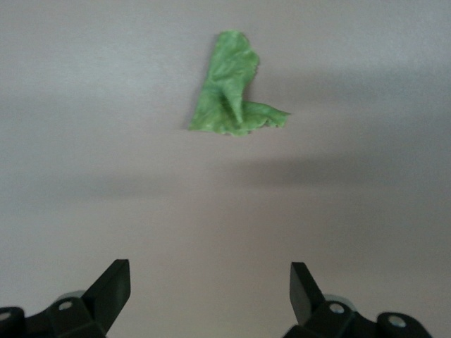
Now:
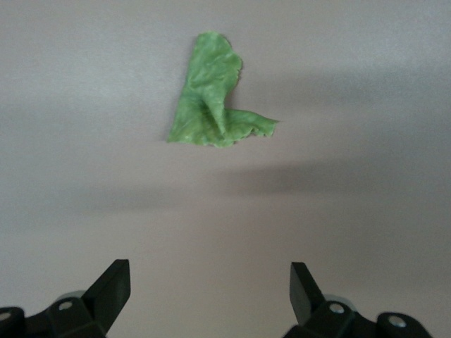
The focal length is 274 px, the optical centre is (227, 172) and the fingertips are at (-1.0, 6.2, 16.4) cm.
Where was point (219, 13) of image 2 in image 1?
[239, 13]
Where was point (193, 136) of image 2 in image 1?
[213, 125]
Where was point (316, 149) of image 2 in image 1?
[323, 140]
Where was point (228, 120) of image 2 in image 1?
[245, 111]
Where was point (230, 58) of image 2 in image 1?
[248, 55]
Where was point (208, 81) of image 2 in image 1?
[227, 75]
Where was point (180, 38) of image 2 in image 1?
[203, 35]
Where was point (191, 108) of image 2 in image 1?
[211, 100]
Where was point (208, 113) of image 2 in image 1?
[227, 104]
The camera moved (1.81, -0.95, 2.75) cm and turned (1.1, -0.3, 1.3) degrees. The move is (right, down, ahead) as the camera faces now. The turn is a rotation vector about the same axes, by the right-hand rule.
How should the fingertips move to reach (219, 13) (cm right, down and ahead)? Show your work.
Same point in image 1: (239, 13)
Lens distortion: small
Corrected for the turn = (239, 13) rotated by (-1.1, 0.3, -1.3) degrees = (237, 20)
Disparity in x = 237 - 219 = 18 px
Pixels from centre = 237 - 227 = 10 px
Depth = (focal length * move right - pixels from centre * move ahead) / disparity = (274 * 1.81 - 10 * 2.75) / 18 = (495.94 - 27.5) / 18 = 468.44 / 18 = 26.0 cm
Right of the camera ≈ -0.8 cm
Down from the camera ≈ -15.3 cm
From the fingertips = (right, down, depth) - fingertips = (-0.8, -15.3, 26.0) - (-1.0, 6.2, 16.4) = (0.2, -21.5, 9.6) cm
Between the fingers? no
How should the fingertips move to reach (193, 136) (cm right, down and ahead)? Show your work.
Same point in image 1: (213, 125)
Lens distortion: small
Corrected for the turn = (213, 125) rotated by (-1.1, 0.3, -1.3) degrees = (213, 131)
Disparity in x = 213 - 193 = 20 px
Pixels from centre = 213 - 227 = -14 px
Depth = (focal length * move right - pixels from centre * move ahead) / disparity = (274 * 1.81 - (-14) * 2.75) / 20 = (495.94 - (-38.5)) / 20 = 534.44 / 20 = 26.7 cm
Right of the camera = (x - centre x) * depth / focal length = (193 - 227) * 26.7 / 274 = -3.3 cm
Down from the camera = (y - centre y) * depth / focal length = (136 - 172) * 26.7 / 274 = -3.5 cm
From the fingertips = (right, down, depth) - fingertips = (-3.3, -3.5, 26.7) - (-1.0, 6.2, 16.4) = (-2.3, -9.7, 10.3) cm
Between the fingers? no
